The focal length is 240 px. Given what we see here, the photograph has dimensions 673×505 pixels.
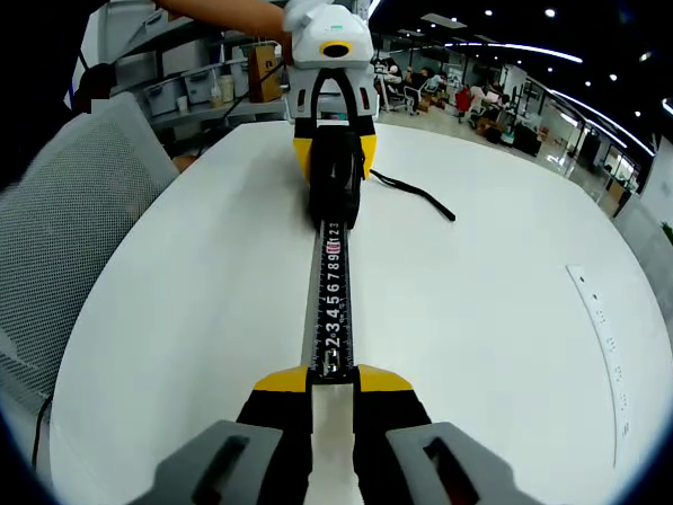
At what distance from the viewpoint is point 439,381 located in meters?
0.13

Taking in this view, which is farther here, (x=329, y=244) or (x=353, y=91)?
(x=353, y=91)

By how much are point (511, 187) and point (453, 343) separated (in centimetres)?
37.3

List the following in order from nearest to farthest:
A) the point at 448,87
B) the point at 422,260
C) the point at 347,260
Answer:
the point at 347,260, the point at 422,260, the point at 448,87

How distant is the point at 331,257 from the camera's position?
18.4 cm

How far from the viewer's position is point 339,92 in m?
1.03

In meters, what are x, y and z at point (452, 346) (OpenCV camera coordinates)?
(0.085, 0.069, 0.151)

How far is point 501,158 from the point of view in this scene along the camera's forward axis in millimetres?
480

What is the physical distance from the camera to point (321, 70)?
199 millimetres

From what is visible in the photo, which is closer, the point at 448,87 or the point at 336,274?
the point at 336,274

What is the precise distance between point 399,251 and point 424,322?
74 mm

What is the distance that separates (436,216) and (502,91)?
5983 millimetres

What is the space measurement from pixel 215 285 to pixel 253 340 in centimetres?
6.2

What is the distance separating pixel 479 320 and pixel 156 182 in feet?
1.49

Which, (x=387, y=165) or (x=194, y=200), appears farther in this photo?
(x=387, y=165)

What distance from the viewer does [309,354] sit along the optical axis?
5.72 inches

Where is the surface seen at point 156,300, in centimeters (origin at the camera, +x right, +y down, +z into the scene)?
(-15.6, 4.1, 16.1)

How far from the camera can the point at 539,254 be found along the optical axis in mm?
229

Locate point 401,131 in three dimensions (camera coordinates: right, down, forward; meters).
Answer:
(0.155, -0.288, 0.500)

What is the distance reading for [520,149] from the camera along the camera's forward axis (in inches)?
129.69

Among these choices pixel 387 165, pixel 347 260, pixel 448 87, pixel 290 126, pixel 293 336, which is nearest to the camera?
pixel 293 336

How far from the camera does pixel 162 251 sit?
201 mm

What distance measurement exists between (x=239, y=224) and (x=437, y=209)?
23.0 cm
